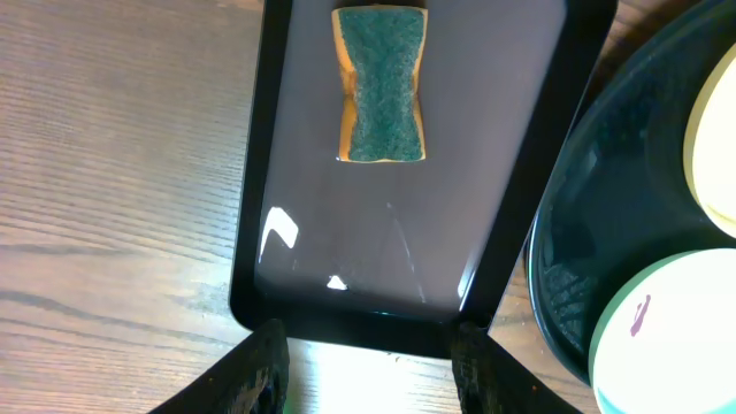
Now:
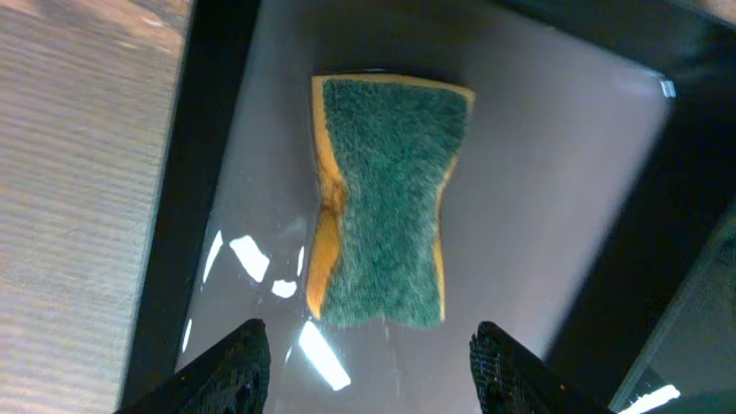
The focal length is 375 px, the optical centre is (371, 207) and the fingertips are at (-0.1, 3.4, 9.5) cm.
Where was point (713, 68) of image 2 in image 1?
out of view
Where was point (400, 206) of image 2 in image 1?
[390, 83]
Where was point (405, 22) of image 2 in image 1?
out of view
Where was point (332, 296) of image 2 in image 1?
[354, 142]
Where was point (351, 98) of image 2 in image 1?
[355, 18]
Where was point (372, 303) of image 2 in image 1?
[379, 149]
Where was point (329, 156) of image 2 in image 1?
[345, 56]
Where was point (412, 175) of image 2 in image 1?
[395, 63]
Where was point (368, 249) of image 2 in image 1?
[373, 113]
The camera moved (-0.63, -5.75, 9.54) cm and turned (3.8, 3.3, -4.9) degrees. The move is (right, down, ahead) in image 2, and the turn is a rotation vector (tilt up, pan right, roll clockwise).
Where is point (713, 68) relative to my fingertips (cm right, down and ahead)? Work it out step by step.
Match in image 1: out of view, so can't triangulate
Estimated depth ≈ 13.5 cm
Right of the camera ≈ 12.5 cm
Down from the camera ≈ -5.1 cm
Offset = (right, down, depth) - fingertips = (12.5, -5.1, 13.5) - (-0.1, 3.4, 9.5) = (12.6, -8.5, 4.0) cm
Would the fingertips close on that exact spot? no
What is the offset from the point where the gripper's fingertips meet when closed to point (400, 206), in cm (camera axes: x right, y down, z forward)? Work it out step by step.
Match in image 1: (390, 83)
Lens distortion: small
With the camera's turn undone = (390, 83) rotated by (-3.8, -3.3, 4.9) degrees = (377, 111)
Disparity in y = 111 - 206 = -95 px
Pixels from centre = 111 - 207 = -96 px
Depth = (focal length * move down - pixels from centre * move ahead) / disparity = (375 * (-5.75) - (-96) * 9.54) / (-95) = (-2156.25 - (-915.84)) / (-95) = -1240.41 / (-95) = 13.1 cm
Right of the camera = (x - centre x) * depth / focal length = (400 - 371) * 13.1 / 375 = 1.0 cm
Down from the camera = (y - centre y) * depth / focal length = (206 - 207) * 13.1 / 375 = 0.0 cm
Offset = (right, down, depth) - fingertips = (1.0, 0.0, 13.1) - (-0.1, 3.4, 9.5) = (1.1, -3.4, 3.6) cm
Would the fingertips close on that exact spot? no
